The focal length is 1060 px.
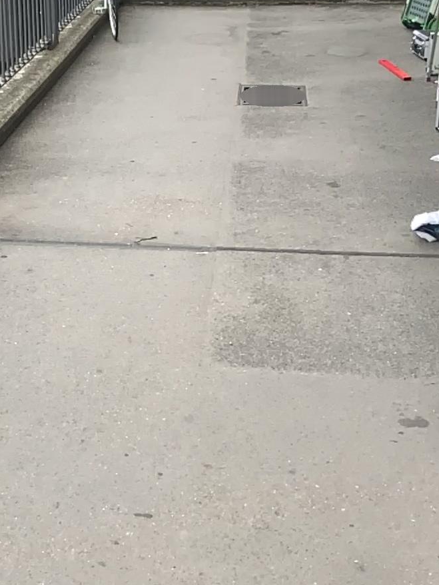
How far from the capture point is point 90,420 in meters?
2.95

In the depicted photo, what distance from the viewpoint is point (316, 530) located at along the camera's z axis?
2.55m

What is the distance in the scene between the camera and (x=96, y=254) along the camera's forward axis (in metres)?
4.05

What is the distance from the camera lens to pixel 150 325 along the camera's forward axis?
351 cm

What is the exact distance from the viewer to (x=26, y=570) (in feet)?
7.75

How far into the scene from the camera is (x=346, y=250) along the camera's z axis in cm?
419

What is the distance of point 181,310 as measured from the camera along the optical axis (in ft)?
11.9

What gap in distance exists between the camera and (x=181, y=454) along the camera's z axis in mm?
2814

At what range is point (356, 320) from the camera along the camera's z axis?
361 cm
